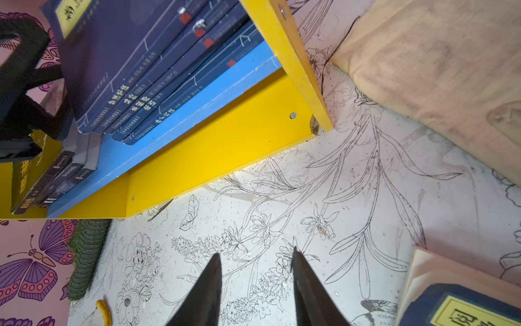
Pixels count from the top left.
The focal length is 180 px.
1. Someone faces the lens and wants the fanned navy book near (113, 36). Starting from the yellow label near (456, 313), which way should they reach, their left or right?
Right.
2. If the next step is backing off from the fanned navy book near (113, 36), which way, left or right in the camera image, should the gripper head?
Right.
3. If the robot grabbed at the view's centre and missed the yellow label near (456, 313), on which side of the yellow label near (456, 313) did that attempt land, left or right?
Left.
